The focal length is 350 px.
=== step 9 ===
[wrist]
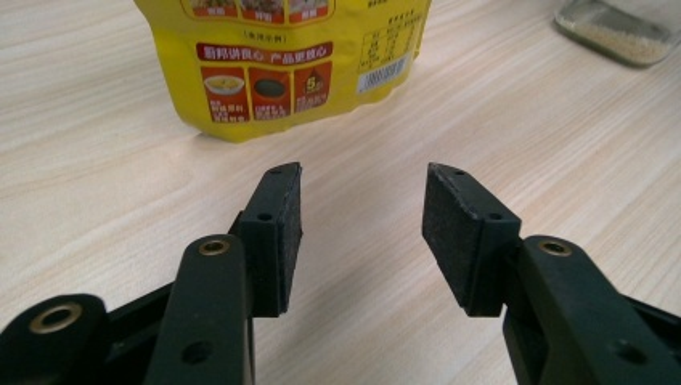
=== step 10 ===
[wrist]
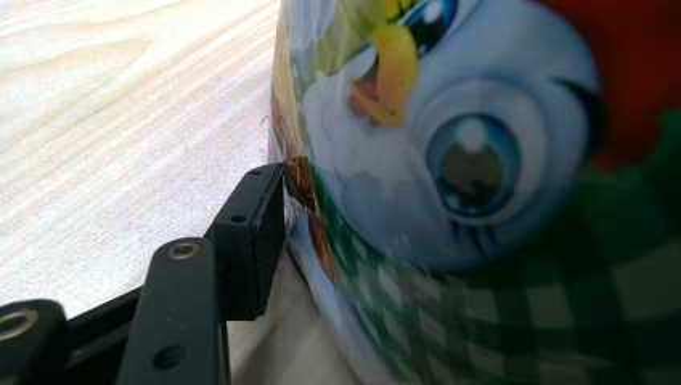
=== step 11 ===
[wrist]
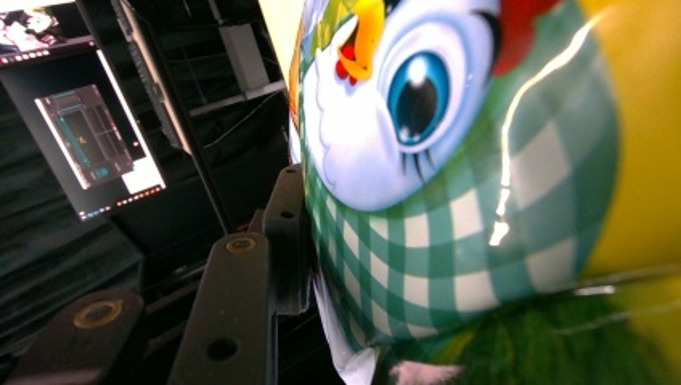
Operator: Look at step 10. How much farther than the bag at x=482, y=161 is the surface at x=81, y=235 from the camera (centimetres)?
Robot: Depth difference is 5.1 centimetres.
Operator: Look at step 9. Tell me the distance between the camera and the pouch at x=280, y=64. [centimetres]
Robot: About 13.5 centimetres.
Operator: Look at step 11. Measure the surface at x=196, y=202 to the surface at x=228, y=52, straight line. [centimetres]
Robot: It's about 71.2 centimetres.
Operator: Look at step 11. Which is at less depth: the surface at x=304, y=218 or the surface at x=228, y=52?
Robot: Closer: the surface at x=304, y=218
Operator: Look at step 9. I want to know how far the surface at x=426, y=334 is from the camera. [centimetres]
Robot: The camera is 12.6 centimetres from the surface at x=426, y=334.
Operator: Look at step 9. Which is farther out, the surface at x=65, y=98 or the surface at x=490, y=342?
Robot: The surface at x=65, y=98 is further away.
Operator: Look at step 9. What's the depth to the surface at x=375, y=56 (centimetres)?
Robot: It's roughly 15.5 centimetres from the lens.
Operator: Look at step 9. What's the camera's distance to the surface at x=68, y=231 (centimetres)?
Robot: 13.7 centimetres from the camera.
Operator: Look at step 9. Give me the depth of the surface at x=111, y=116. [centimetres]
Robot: The depth is 17.0 centimetres.
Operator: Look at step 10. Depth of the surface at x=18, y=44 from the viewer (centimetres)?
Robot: 12.4 centimetres or so.
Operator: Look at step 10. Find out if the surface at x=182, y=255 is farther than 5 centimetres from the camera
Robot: Yep
